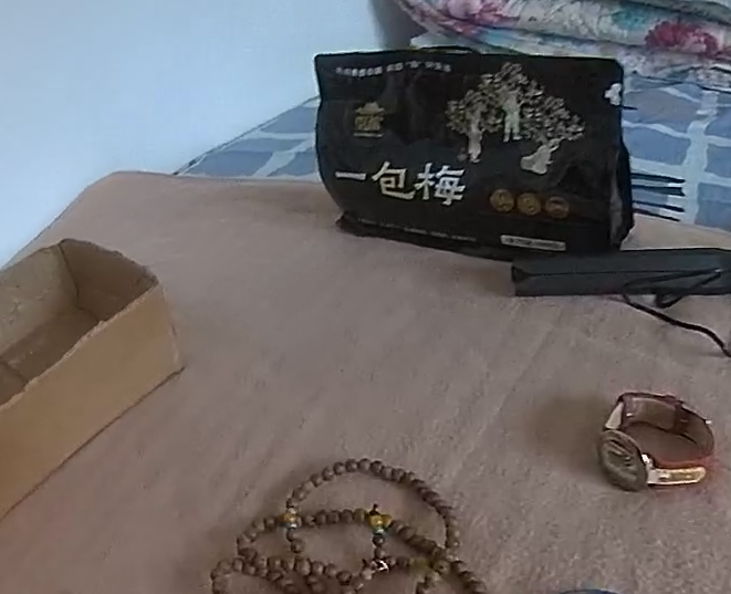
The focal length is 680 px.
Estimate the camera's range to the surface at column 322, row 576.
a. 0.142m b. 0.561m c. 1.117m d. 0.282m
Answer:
d.
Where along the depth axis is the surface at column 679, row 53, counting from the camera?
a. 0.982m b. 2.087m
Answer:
a.
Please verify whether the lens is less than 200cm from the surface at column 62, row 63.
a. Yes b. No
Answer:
a.
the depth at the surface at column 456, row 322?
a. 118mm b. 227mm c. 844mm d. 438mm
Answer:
d.
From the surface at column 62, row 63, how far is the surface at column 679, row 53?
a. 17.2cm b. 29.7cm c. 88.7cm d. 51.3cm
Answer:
c.
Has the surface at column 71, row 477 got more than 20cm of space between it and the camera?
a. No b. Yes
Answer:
b.
